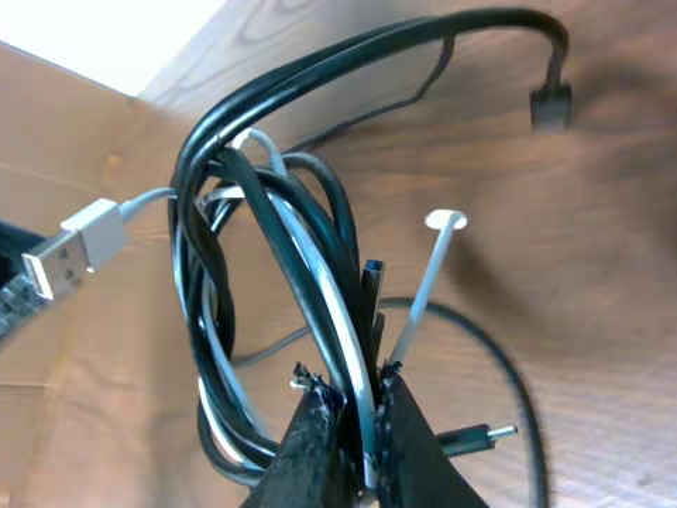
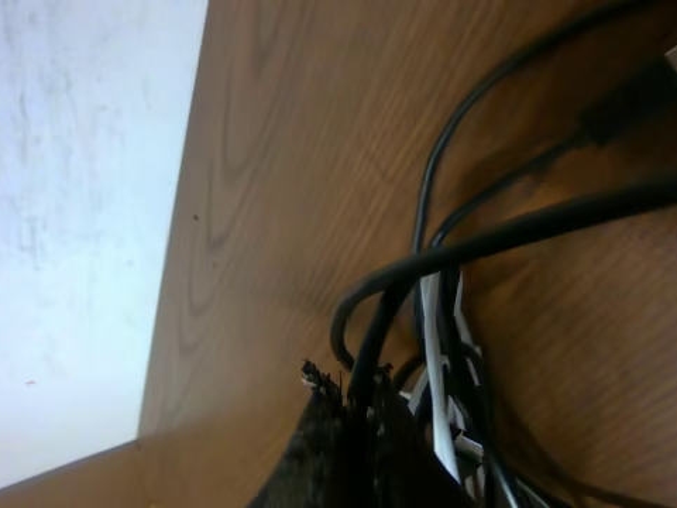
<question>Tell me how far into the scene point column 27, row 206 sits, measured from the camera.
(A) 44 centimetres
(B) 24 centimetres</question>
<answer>A</answer>
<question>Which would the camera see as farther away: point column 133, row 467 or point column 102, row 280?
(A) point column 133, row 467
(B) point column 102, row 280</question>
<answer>A</answer>
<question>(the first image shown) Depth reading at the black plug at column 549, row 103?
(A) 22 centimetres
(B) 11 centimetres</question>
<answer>A</answer>
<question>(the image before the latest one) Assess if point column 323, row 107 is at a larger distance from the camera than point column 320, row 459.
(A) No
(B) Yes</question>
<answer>B</answer>
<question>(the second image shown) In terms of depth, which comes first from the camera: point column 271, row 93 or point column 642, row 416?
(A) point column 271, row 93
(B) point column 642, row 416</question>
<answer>B</answer>
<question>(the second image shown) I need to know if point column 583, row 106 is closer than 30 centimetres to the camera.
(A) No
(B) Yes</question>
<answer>B</answer>
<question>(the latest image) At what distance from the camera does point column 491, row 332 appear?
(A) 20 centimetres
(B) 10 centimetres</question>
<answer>A</answer>
